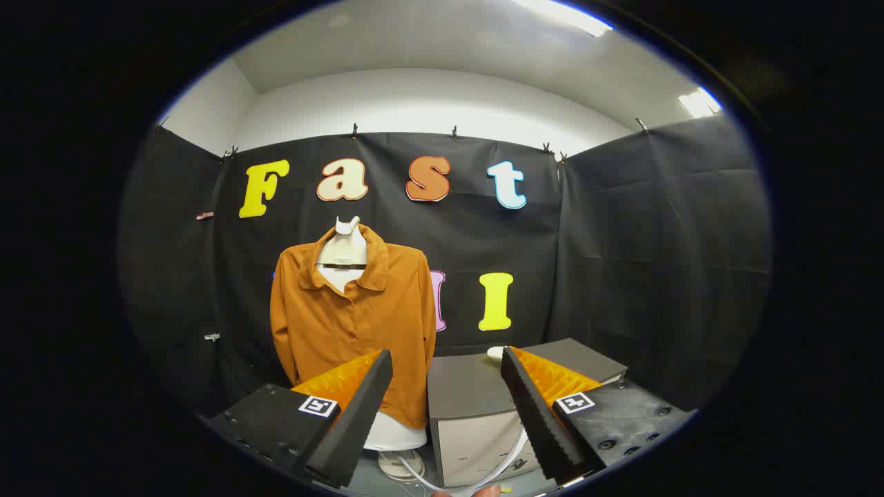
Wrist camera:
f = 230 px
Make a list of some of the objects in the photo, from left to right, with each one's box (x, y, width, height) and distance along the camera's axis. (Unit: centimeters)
1. black curtain: [211, 133, 350, 263]; 99.7 cm
2. orange shirt: [270, 224, 166, 205]; 46.9 cm
3. yellow letter: [316, 158, 52, 44]; 86.2 cm
4. white object: [317, 216, 51, 49]; 51.9 cm
5. yellow letter: [479, 273, 34, 58]; 101.8 cm

